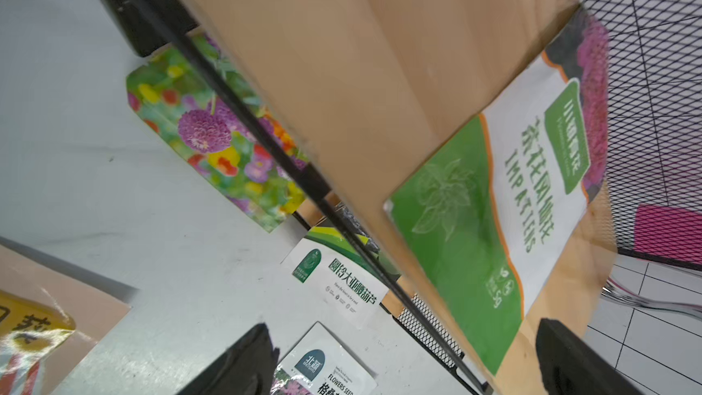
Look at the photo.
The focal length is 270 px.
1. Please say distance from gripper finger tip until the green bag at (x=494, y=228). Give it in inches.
The green bag at (x=494, y=228) sits 2.1 in from the gripper's fingertips.
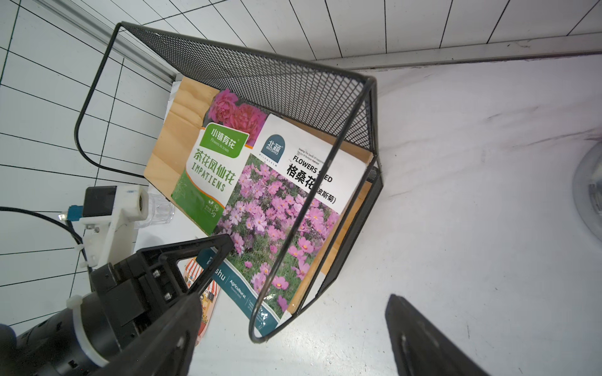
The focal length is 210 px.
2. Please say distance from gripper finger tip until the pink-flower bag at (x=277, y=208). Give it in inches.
The pink-flower bag at (x=277, y=208) sits 4.5 in from the gripper's fingertips.
